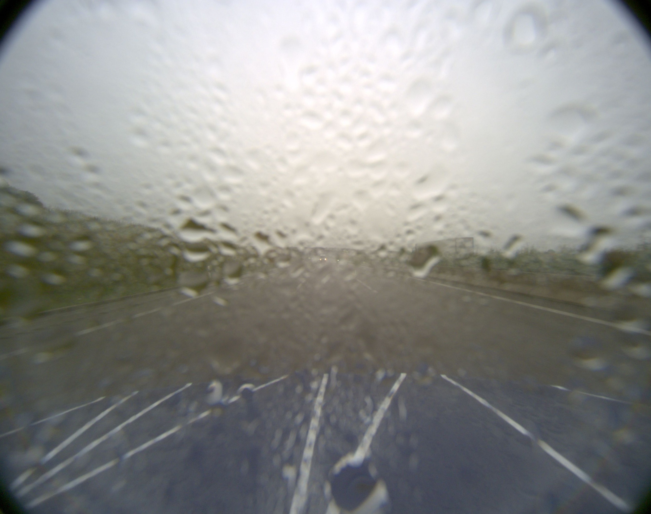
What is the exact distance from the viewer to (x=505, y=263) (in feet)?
37.2

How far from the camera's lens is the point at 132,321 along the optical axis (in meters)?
6.39

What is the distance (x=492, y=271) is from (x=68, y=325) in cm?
1567

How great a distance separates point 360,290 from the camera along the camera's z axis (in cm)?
1081

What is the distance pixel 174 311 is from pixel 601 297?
12.2 metres

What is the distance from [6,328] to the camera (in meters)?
6.12

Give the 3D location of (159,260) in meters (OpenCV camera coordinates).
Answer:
(-13.28, 0.08, 18.12)

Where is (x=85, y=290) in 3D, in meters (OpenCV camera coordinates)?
(-11.85, 1.52, 11.24)

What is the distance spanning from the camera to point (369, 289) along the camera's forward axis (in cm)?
1115

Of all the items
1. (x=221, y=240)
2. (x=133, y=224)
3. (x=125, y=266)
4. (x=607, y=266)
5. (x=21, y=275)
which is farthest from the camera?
(x=221, y=240)

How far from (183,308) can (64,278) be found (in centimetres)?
809

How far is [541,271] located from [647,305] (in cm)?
384

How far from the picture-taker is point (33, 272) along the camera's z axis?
10.1m

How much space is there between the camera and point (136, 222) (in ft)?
112

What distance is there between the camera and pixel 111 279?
12640 mm

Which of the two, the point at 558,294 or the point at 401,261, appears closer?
the point at 558,294

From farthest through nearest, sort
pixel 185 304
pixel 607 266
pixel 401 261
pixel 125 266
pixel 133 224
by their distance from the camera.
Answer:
pixel 133 224 → pixel 401 261 → pixel 125 266 → pixel 185 304 → pixel 607 266

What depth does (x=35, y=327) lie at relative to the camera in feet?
20.3

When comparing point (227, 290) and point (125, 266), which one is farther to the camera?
point (125, 266)

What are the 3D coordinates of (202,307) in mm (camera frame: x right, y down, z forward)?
(-4372, 1682, 8012)

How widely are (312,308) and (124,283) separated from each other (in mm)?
12909

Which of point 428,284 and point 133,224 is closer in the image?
point 428,284

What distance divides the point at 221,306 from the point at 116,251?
13.3 m
